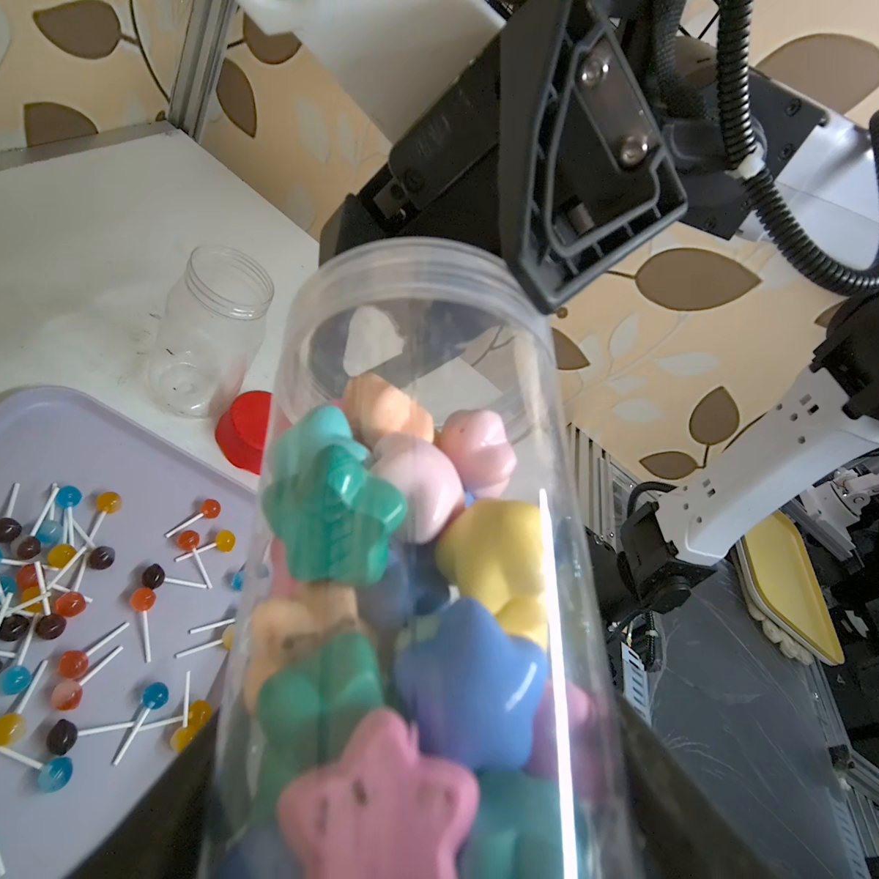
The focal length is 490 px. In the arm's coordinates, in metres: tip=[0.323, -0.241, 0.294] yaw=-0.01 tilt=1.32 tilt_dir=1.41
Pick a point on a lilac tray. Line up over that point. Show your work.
Lilac tray: at (47, 437)
Going straight down, the gripper lands at: (430, 716)
Offset right in the image ≈ -0.163 m
Offset up in the image ≈ 0.221 m
Image right, in the arm's axes = (cos(yaw), sin(yaw)) = (cos(-0.01), sin(-0.01)) = (1.000, -0.010)
Image up, in the arm's axes = (-sin(yaw), cos(yaw)) = (0.010, 1.000)
Move = offset right * image right + offset up * image up = -0.163 * (1.000, -0.010) + 0.221 * (0.010, 1.000) = (-0.161, 0.223) m
New position = tip + move = (0.323, -0.241) + (-0.161, 0.223) = (0.162, -0.018) m
Distance to move = sqrt((-0.161)^2 + 0.223^2) = 0.275 m
Lined up before the move (within 0.02 m)? 0.275 >= 0.02, so no
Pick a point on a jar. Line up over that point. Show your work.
Jar: at (219, 297)
Going straight down, the gripper lands at: (430, 716)
Offset right in the image ≈ -0.093 m
Offset up in the image ≈ 0.288 m
Image right, in the arm's axes = (cos(yaw), sin(yaw)) = (cos(-0.01), sin(-0.01)) = (1.000, -0.010)
Image up, in the arm's axes = (-sin(yaw), cos(yaw)) = (0.010, 1.000)
Move = offset right * image right + offset up * image up = -0.093 * (1.000, -0.010) + 0.288 * (0.010, 1.000) = (-0.090, 0.289) m
New position = tip + move = (0.323, -0.241) + (-0.090, 0.289) = (0.233, 0.048) m
Distance to move = sqrt((-0.090)^2 + 0.289^2) = 0.303 m
Lined up before the move (within 0.02 m)? 0.303 >= 0.02, so no
